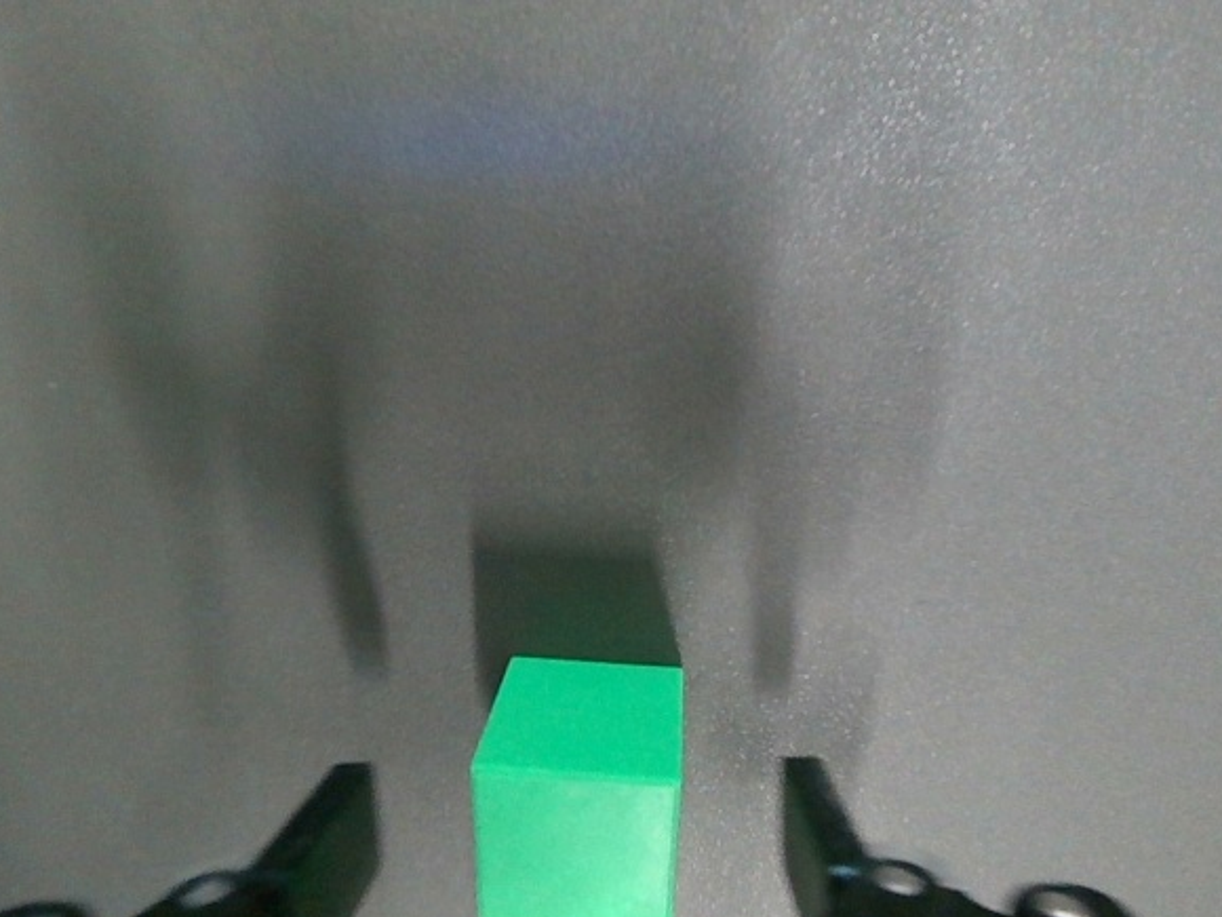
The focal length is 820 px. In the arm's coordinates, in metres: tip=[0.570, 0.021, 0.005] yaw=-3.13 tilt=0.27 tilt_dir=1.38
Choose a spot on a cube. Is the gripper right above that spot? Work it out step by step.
Cube: pixel (576, 793)
Going straight down, the gripper lands at: (581, 823)
Gap right in the picture ≈ 0.003 m
Gap up in the picture ≈ 0.027 m
Picture right, in the arm's axes = (cos(yaw), sin(yaw)) = (cos(-3.13), sin(-3.13)) = (-1.000, -0.012)
Picture up, in the arm's axes = (-sin(yaw), cos(yaw)) = (0.012, -1.000)
Move = gap right × picture right + gap up × picture up = 0.003 × (-1.000, -0.012) + 0.027 × (0.012, -1.000) = (-0.003, -0.027) m
Goal = tip + move = (0.570, 0.021) + (-0.003, -0.027) = (0.567, -0.006) m
Length of the move = √((-0.003)² + (-0.027)²) = 0.027 m
Lined up (within 0.02 m)? 0.027 ≥ 0.02, so no
